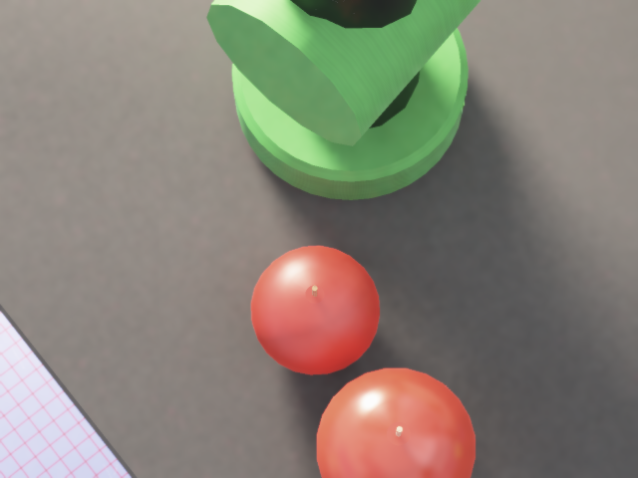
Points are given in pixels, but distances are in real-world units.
The direct distance between the point at 177,363 and the point at 205,308 works out to 0.031 metres.
Along the camera's viewing axis, the point at 177,363 is 0.784 metres out.
The image puts the point at 368,456 at a depth of 0.705 metres.
